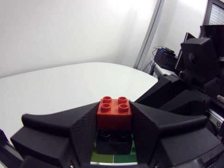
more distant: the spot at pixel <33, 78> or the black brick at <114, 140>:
The spot at pixel <33, 78>
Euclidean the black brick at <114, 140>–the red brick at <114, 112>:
2.5 centimeters
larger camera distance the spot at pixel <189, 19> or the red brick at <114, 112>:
The spot at pixel <189, 19>
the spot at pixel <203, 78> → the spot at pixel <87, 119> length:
13.5 centimeters
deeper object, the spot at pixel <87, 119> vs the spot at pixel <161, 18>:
The spot at pixel <161, 18>
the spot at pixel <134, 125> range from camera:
8.0 centimeters
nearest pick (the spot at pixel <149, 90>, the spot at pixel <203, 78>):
The spot at pixel <203, 78>
